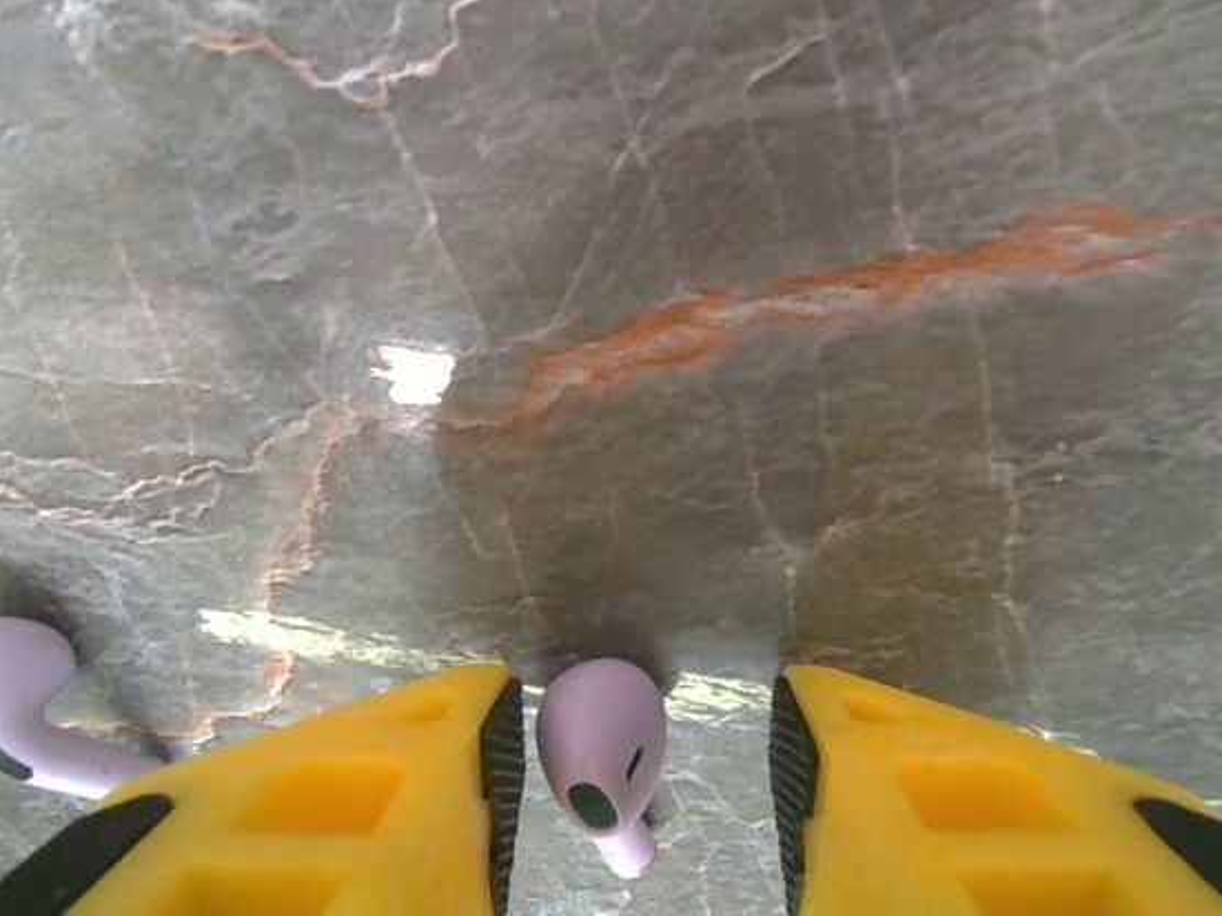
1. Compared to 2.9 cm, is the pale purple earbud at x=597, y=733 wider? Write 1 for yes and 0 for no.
0
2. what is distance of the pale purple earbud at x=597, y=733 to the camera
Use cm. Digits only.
8.0
